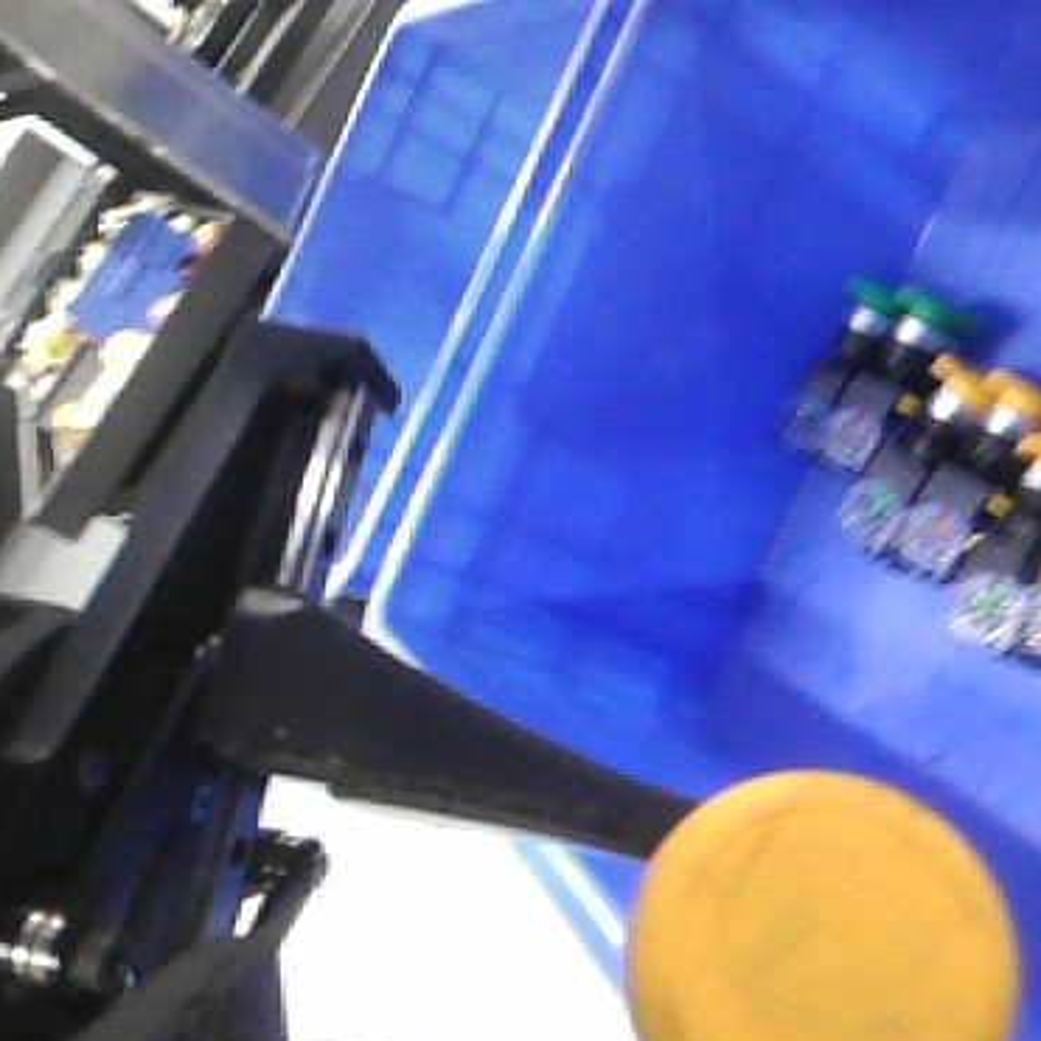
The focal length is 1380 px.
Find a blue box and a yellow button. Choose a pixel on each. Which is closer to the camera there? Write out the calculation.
Blue box: pixel (599, 217), depth ≈ 55.2 cm
Yellow button: pixel (823, 955), depth ≈ 11.6 cm
Compare the depths: 11.6 < 55.2
Closer: yellow button
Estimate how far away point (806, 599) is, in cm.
60.5
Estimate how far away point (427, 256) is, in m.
1.000
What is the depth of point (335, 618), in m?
0.183
